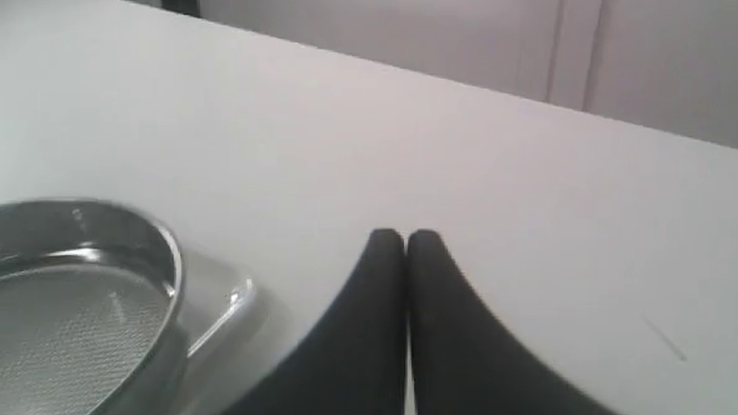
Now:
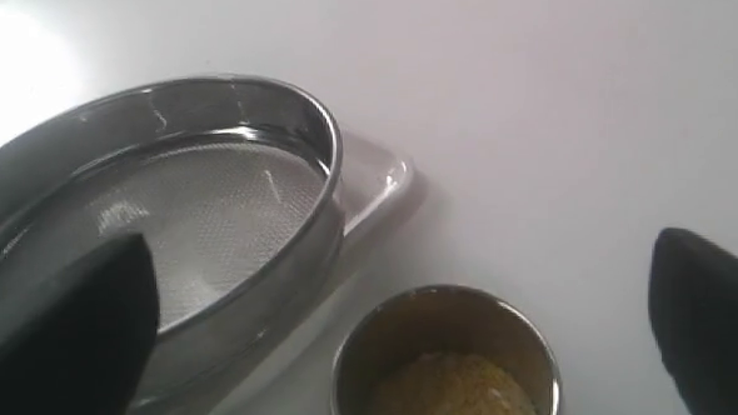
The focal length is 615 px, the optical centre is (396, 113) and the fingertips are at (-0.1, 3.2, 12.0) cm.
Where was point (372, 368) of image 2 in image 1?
out of view
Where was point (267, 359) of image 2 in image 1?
out of view
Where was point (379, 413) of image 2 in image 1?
out of view
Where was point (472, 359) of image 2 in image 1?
out of view
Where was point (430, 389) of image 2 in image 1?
out of view
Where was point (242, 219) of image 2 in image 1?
[82, 347]
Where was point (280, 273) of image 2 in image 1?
[123, 405]
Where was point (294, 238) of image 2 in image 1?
[137, 369]
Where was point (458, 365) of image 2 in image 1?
out of view
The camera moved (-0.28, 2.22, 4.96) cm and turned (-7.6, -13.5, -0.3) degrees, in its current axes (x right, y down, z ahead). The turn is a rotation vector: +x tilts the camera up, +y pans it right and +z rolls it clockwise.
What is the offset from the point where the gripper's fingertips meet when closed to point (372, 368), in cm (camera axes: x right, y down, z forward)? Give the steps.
Same point in image 1: out of view, so can't triangulate
Estimated depth ≈ 22.1 cm
Right of the camera = (x − centre x) × depth / focal length = (372 − 396) × 22.1 / 615 = -0.9 cm
Down from the camera = (y − centre y) × depth / focal length = (368 − 113) × 22.1 / 615 = 9.2 cm
Offset = (right, down, depth) − fingertips = (-0.9, 9.2, 22.1) − (-0.1, 3.2, 12.0) = (-0.8, 6.0, 10.1) cm
Between the fingers? no
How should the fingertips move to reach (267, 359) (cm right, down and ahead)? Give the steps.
Same point in image 1: out of view, so can't triangulate
Estimated depth ≈ 28.0 cm
Right of the camera = (x − centre x) × depth / focal length = (267 − 396) × 28.0 / 615 = -5.9 cm
Down from the camera = (y − centre y) × depth / focal length = (359 − 113) × 28.0 / 615 = 11.2 cm
Offset = (right, down, depth) − fingertips = (-5.9, 11.2, 28.0) − (-0.1, 3.2, 12.0) = (-5.8, 8.0, 16.0) cm
Between the fingers? no
